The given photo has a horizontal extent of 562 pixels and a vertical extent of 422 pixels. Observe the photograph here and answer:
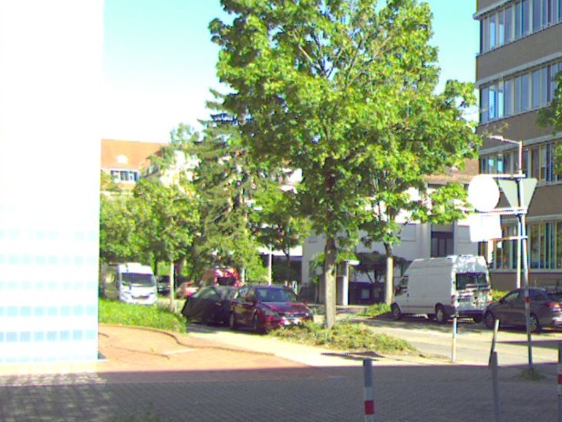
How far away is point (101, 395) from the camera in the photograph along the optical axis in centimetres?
1005

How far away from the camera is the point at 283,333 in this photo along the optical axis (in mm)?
21144

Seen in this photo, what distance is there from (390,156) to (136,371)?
834cm

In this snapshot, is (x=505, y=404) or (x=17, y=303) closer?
(x=505, y=404)

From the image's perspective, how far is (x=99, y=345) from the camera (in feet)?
51.9

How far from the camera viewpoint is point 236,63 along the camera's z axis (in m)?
20.2

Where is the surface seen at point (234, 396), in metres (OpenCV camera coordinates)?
(-0.51, 2.11, 10.07)

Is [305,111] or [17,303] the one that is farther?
[305,111]

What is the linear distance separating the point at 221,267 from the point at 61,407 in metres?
55.0

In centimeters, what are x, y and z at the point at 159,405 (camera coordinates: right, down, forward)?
(-129, 206, 952)

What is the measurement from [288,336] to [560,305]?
1053 cm

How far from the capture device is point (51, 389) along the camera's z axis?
34.1 feet

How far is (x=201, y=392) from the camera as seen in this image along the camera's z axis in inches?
407

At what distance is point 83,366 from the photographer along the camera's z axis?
13.0 meters

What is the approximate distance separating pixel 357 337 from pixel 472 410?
31.8 feet

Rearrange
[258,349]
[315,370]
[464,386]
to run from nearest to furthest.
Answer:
1. [464,386]
2. [315,370]
3. [258,349]

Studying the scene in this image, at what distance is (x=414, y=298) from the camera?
34.2m

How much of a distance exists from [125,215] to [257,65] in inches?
1328

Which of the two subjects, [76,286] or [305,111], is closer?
[76,286]

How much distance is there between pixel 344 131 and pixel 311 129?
0.83 metres

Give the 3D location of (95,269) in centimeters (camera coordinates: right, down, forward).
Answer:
(-320, 102, 1565)

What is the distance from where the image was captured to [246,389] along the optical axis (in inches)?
417

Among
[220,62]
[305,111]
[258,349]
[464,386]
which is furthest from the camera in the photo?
[220,62]
